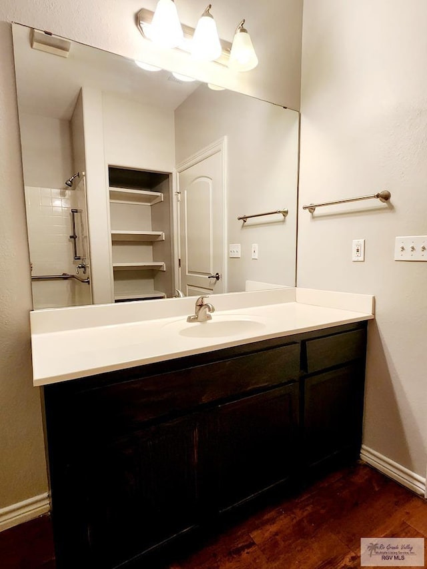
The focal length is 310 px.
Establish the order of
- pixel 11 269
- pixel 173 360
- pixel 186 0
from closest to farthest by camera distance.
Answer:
pixel 173 360 → pixel 11 269 → pixel 186 0

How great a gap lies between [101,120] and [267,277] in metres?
1.21

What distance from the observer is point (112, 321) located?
1.40 m

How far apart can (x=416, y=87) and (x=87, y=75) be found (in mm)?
1395

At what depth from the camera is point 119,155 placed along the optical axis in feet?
4.62

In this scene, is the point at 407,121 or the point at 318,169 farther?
the point at 318,169

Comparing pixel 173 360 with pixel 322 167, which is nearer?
pixel 173 360

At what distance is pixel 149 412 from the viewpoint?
3.20 ft

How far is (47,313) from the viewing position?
1260 millimetres

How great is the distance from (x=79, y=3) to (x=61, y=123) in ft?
1.47

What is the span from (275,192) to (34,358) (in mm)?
1547

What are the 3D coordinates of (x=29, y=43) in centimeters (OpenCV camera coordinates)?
(-69, -90, 116)

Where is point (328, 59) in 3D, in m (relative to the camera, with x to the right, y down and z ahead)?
(0.62, -1.21, 1.67)

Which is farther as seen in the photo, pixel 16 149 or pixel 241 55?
pixel 241 55

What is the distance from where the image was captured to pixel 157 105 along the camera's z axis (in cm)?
148

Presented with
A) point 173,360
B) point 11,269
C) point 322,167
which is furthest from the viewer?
point 322,167

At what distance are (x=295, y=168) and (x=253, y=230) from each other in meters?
0.46

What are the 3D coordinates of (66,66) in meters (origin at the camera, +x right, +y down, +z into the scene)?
(-0.60, -0.89, 1.26)

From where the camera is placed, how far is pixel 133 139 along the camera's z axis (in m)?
1.43

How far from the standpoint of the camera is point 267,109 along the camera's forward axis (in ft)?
5.86

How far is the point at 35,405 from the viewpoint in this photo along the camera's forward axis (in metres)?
1.29

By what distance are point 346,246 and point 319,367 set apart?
66 centimetres

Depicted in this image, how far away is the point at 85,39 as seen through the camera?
48.7 inches
